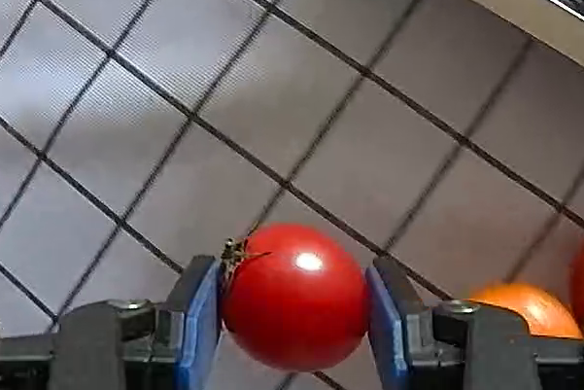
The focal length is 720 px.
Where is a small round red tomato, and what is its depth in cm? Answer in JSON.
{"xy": [295, 299], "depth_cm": 12.7}
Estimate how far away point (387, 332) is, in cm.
11.0
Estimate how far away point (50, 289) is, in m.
0.22
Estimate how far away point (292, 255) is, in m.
0.13
